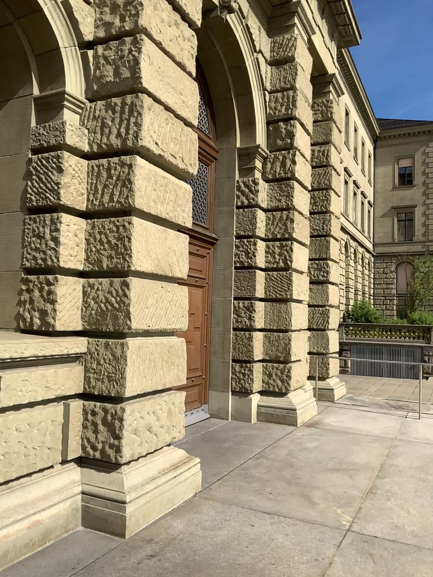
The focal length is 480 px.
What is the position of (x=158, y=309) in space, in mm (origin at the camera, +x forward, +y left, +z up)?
(4172, 504, -232)

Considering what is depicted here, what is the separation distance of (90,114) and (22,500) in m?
3.07

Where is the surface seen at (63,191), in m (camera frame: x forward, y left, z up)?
(4.01, 1.28, 0.76)

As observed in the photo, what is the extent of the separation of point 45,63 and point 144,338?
250 cm

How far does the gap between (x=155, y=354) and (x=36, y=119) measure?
228cm

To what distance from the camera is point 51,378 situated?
3.66m

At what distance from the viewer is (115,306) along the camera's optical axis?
12.9 feet

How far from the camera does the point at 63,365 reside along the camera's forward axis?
377cm

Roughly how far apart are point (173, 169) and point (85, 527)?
3082 millimetres

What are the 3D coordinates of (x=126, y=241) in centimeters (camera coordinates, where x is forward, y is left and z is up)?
(395, 74, 34)

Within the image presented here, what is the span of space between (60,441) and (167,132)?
275 centimetres

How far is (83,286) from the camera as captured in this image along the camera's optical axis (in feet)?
13.0

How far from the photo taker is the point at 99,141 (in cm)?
411

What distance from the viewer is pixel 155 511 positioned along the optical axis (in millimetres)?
3893

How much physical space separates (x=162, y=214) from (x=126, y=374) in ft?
4.71

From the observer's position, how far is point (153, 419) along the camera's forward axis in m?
4.21

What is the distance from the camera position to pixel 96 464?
3895 millimetres

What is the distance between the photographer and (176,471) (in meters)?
4.17
